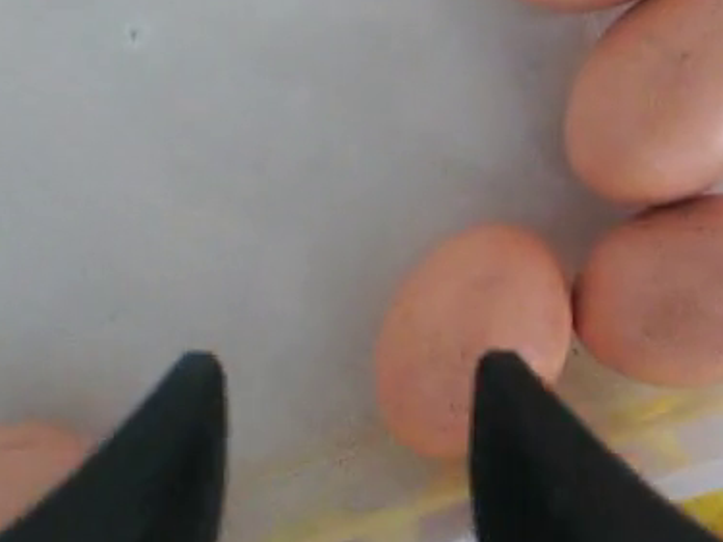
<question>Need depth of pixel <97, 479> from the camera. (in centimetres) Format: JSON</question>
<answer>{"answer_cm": 8.7}</answer>
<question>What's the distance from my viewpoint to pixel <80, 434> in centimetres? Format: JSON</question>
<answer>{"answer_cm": 25.8}</answer>
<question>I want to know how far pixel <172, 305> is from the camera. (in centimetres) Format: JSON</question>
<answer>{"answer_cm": 25.2}</answer>
